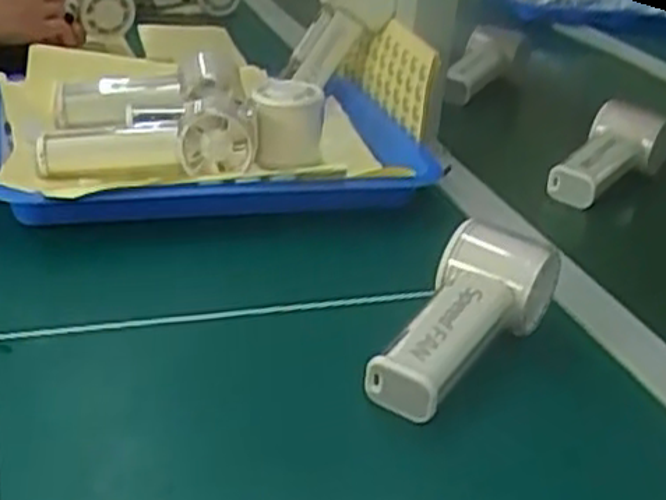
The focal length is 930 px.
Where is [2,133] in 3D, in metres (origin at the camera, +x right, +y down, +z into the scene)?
(-0.265, -0.093, 0.744)

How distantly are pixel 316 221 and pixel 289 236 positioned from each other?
0.027m

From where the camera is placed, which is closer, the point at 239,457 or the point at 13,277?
the point at 13,277

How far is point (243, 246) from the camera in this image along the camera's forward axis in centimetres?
65.7

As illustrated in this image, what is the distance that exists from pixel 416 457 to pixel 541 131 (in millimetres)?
554

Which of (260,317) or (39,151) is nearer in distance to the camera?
(260,317)

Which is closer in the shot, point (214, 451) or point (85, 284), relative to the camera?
point (85, 284)

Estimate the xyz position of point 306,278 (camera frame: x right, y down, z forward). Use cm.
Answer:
(-1.7, 1.9, 60.3)

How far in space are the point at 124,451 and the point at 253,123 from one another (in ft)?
0.852

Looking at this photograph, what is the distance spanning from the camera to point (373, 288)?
1.944 feet

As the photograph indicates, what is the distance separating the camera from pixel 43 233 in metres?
0.628

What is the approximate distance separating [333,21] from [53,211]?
332 mm

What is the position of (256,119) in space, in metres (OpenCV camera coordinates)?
(-0.058, -0.099, 0.709)

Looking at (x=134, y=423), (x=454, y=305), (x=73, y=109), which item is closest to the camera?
(x=454, y=305)

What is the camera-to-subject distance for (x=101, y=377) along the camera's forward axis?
568mm

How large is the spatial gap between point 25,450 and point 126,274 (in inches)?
5.03

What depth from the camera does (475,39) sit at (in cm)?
99.7

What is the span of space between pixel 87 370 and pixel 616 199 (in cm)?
46.5

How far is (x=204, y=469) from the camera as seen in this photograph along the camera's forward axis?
2.113 feet

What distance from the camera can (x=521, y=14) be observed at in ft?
4.240

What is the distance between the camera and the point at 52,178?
2.250 feet

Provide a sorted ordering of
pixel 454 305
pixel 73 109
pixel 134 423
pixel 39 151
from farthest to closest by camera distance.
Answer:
pixel 73 109 → pixel 39 151 → pixel 134 423 → pixel 454 305

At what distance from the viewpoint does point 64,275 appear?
57.8 centimetres
